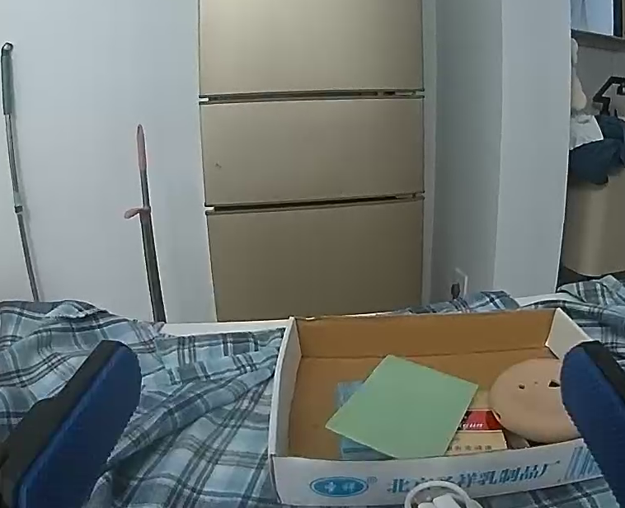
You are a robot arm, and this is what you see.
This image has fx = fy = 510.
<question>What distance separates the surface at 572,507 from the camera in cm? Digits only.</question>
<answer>24.4</answer>
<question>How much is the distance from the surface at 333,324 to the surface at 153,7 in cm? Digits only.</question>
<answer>141.8</answer>
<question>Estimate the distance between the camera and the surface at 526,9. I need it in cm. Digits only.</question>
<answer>119.1</answer>
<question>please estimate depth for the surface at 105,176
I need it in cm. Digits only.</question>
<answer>157.7</answer>
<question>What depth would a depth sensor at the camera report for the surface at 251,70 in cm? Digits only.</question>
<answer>107.2</answer>
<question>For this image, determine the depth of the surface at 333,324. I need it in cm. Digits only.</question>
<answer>43.3</answer>
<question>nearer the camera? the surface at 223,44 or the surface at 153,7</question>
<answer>surface at 223,44</answer>
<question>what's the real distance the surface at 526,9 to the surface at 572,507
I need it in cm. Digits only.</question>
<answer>132.9</answer>
